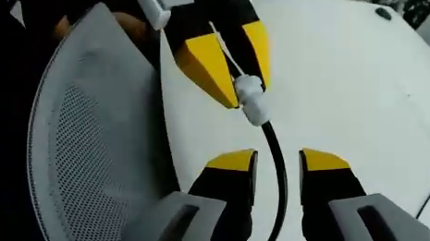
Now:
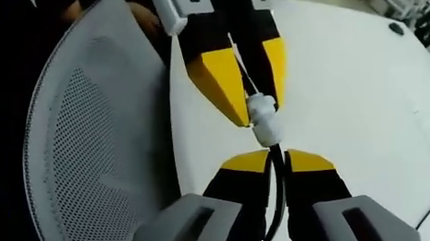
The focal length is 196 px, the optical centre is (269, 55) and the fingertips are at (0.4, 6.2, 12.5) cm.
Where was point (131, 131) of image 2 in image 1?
[128, 138]
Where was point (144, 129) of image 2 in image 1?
[140, 135]
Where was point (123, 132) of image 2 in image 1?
[120, 139]
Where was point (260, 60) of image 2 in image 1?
[242, 43]
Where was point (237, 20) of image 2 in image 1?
[217, 9]
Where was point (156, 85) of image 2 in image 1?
[148, 90]
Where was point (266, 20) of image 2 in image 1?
[245, 6]
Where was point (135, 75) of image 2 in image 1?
[127, 81]
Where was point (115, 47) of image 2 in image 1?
[105, 54]
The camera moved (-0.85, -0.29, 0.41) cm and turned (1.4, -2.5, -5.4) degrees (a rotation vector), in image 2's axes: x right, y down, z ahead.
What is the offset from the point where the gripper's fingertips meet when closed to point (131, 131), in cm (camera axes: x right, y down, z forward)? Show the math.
Same point in image 1: (128, 138)
Lens distortion: too large to triangulate
Depth by eye ~ 19.9 cm
Right of the camera ~ -18.5 cm
Down from the camera ~ 10.2 cm
From the fingertips = (right, down, depth) - fingertips = (-18.5, 10.2, 19.9) - (0.4, 6.2, 12.5) = (-18.9, 4.0, 7.4) cm
If I closed now, would that point be between the fingertips? no
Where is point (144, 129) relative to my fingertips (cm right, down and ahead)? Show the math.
Same point in image 1: (140, 135)
Lens distortion: too large to triangulate
Depth by eye ~ 22.5 cm
Right of the camera ~ -18.0 cm
Down from the camera ~ 10.7 cm
From the fingertips = (right, down, depth) - fingertips = (-18.0, 10.7, 22.5) - (0.4, 6.2, 12.5) = (-18.4, 4.5, 10.0) cm
If I closed now, would that point be between the fingertips? no
